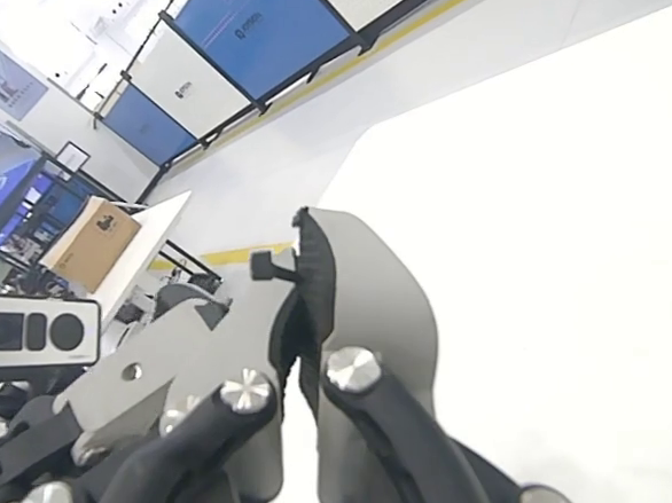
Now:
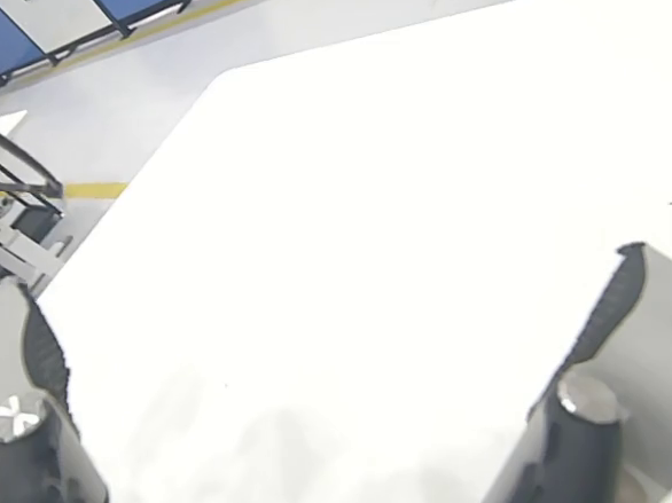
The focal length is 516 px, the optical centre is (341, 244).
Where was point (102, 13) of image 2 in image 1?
[242, 95]
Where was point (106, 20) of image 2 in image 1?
[245, 101]
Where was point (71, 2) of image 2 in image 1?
[217, 92]
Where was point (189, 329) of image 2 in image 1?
hidden
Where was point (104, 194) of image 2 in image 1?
hidden
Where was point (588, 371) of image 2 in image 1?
moved
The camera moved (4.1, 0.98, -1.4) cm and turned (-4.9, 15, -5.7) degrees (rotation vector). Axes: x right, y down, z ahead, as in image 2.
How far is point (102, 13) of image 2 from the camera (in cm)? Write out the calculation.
Same point in image 1: (242, 95)
Lens distortion: small
Corrected for the turn = (242, 95) rotated by (4.9, -15, 5.7) degrees = (106, 12)
Parallax in x = 106 − 102 = 4 px, too small to triangulate
Estimated depth ≈ 358.3 cm
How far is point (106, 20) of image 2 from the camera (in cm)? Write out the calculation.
Same point in image 1: (245, 101)
Lens distortion: small
Corrected for the turn = (245, 101) rotated by (4.9, -15, 5.7) degrees = (109, 20)
Parallax in x = 109 − 106 = 3 px, too small to triangulate
Estimated depth ≈ 362.2 cm
